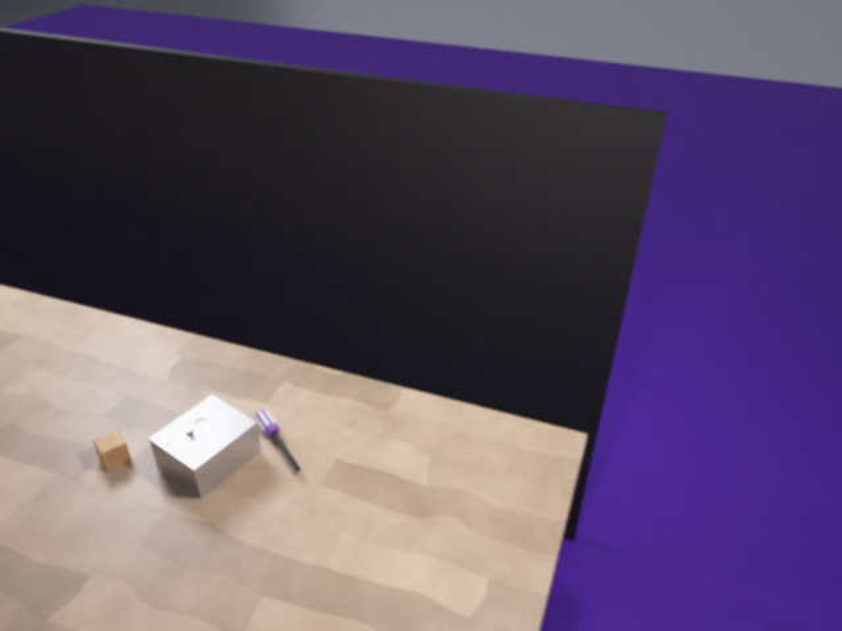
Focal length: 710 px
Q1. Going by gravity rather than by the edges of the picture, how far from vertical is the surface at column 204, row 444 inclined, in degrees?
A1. Approx. 90°.

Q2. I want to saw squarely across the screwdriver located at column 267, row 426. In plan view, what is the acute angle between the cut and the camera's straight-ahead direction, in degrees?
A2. Approx. 57°.

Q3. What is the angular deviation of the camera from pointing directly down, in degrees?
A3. Approx. 55°.

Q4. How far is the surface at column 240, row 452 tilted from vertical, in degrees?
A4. Approx. 0°.

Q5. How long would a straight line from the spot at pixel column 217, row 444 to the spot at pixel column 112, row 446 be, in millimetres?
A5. Approx. 150mm.

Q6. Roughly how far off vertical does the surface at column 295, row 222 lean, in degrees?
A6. Approx. 0°.

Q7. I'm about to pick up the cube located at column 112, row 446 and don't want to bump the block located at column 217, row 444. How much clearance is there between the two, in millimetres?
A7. Approx. 40mm.

